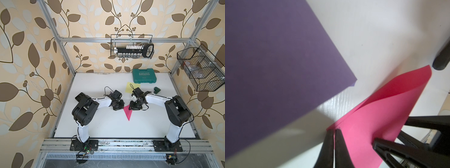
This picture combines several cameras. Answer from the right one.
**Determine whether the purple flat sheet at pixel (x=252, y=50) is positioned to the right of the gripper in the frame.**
no

